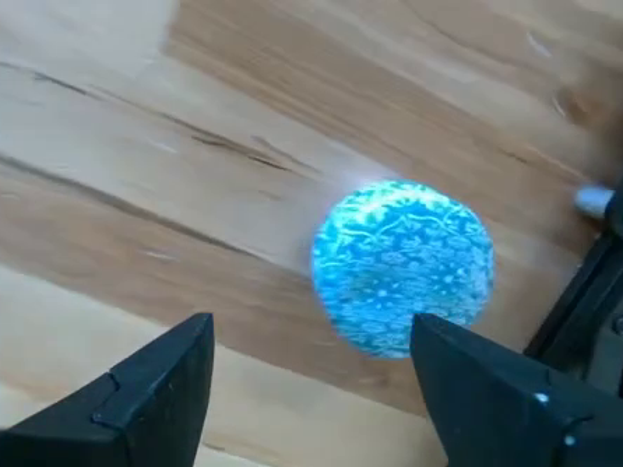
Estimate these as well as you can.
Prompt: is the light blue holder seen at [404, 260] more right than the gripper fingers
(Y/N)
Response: Y

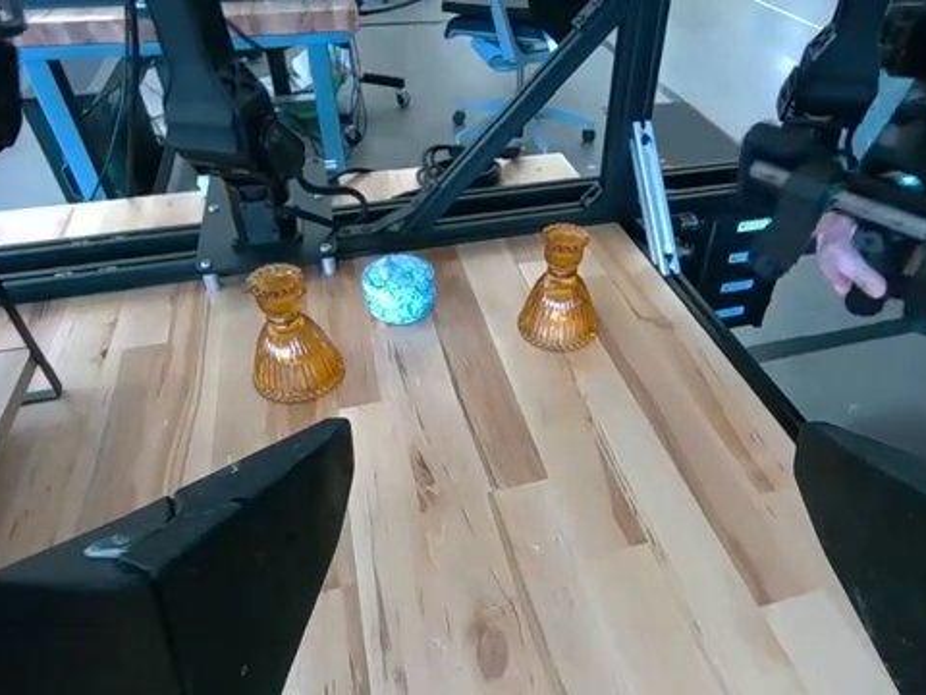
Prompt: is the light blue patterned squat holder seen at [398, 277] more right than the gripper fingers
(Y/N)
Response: N

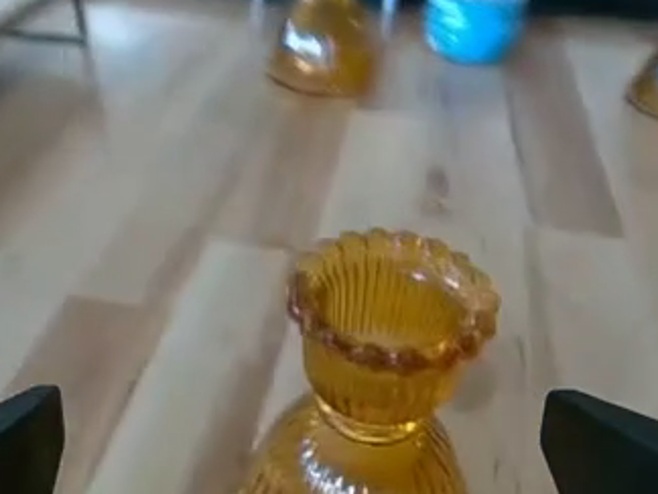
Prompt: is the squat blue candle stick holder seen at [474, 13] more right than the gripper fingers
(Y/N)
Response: Y

